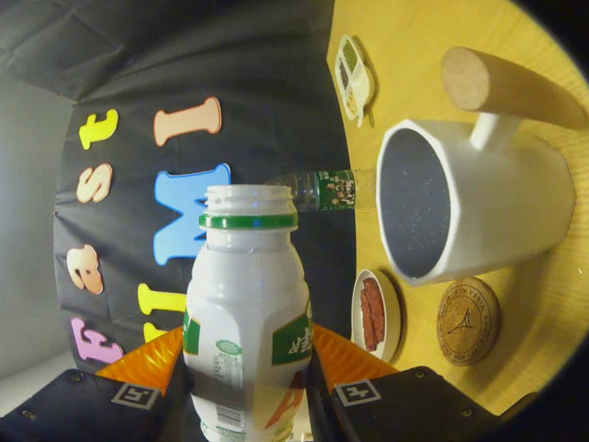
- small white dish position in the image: (376, 314)
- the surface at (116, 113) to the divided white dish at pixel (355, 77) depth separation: 48.9 cm.
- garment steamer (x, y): No garment steamer visible.
